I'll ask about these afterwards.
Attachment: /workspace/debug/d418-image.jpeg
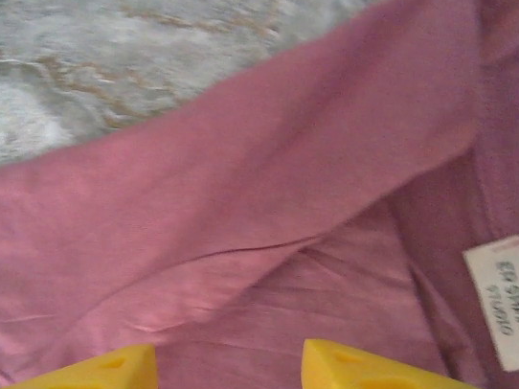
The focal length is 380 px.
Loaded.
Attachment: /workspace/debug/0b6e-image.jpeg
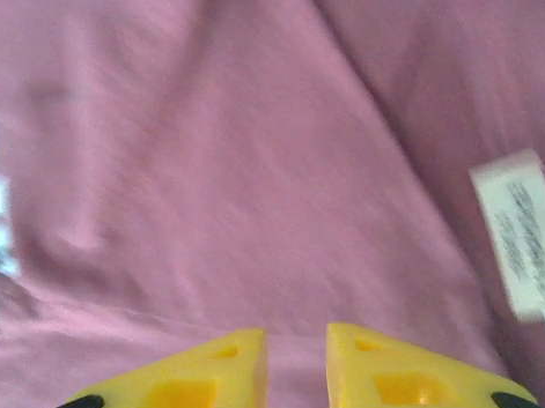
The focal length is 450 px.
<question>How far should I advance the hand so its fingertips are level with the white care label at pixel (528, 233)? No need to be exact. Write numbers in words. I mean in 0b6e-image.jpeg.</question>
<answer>three centimetres</answer>
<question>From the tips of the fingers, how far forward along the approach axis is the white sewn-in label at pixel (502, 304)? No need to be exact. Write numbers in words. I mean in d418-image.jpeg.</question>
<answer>three centimetres</answer>
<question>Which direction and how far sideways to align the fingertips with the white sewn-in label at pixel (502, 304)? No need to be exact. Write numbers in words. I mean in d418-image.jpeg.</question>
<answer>right nine centimetres</answer>
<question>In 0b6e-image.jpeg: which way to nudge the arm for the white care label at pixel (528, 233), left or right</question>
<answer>right</answer>
